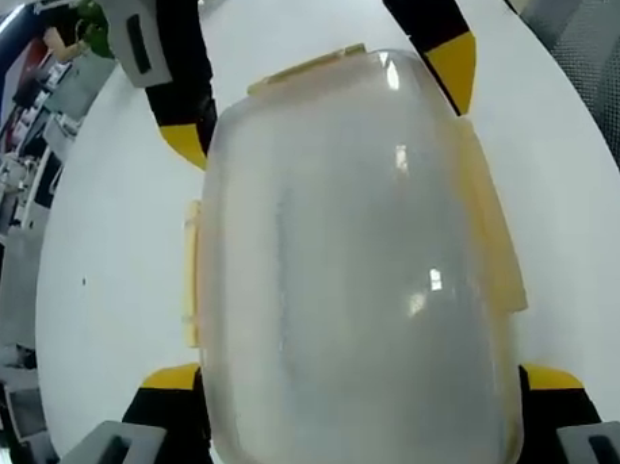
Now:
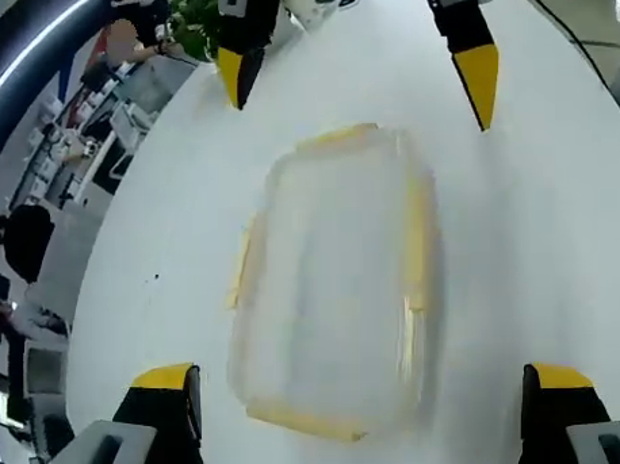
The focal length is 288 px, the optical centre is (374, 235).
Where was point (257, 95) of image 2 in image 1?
hidden
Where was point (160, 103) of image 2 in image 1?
[86, 105]
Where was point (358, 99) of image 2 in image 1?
[245, 62]
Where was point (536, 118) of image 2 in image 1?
hidden
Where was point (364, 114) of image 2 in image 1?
[249, 75]
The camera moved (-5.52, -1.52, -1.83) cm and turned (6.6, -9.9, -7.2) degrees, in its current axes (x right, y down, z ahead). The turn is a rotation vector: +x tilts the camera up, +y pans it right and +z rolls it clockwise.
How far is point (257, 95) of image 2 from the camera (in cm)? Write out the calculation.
In image 1: hidden, so can't triangulate
Estimated depth ≈ 45.5 cm
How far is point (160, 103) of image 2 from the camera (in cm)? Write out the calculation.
In image 1: (86, 105)
Lens distortion: too large to triangulate
Estimated depth ≈ 141.3 cm
